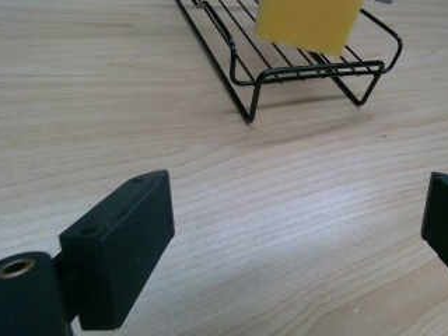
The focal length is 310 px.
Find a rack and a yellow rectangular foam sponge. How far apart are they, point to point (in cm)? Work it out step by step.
Rack: pixel (312, 66), depth ≈ 19.9 cm
Yellow rectangular foam sponge: pixel (308, 24), depth ≈ 21.8 cm
Difference in the image plane ≈ 3.7 cm
Depth difference = 21.8 - 19.9 = 1.9 cm
Total distance = √(difference in the image plane² + depth difference²) = √(3.7² + 1.9²) = 4.2 cm
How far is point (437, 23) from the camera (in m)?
0.45
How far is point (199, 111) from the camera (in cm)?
21.7
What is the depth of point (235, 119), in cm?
22.0
